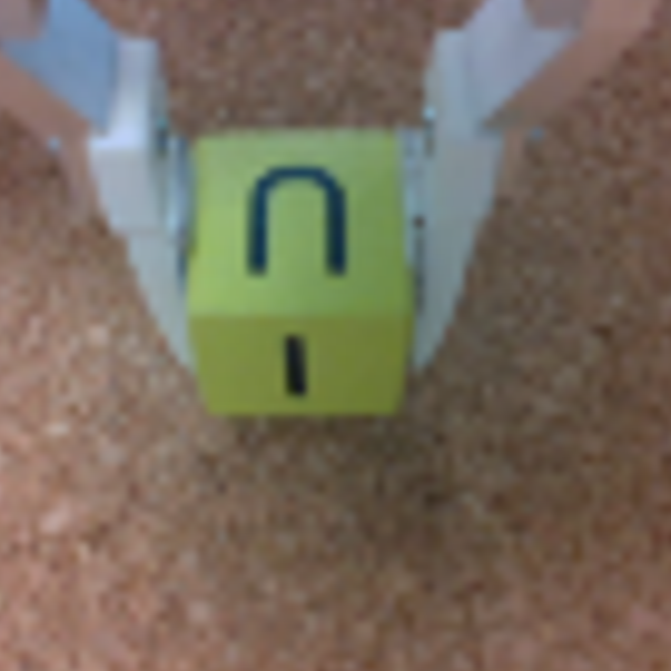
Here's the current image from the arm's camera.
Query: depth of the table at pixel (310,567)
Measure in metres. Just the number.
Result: 0.182
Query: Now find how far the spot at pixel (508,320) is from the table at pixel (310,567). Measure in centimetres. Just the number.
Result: 6.2
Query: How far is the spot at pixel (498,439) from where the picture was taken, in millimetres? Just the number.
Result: 192
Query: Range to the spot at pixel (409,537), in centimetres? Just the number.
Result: 18.4
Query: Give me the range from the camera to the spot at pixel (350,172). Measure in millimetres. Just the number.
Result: 160
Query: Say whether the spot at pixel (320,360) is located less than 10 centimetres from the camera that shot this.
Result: No
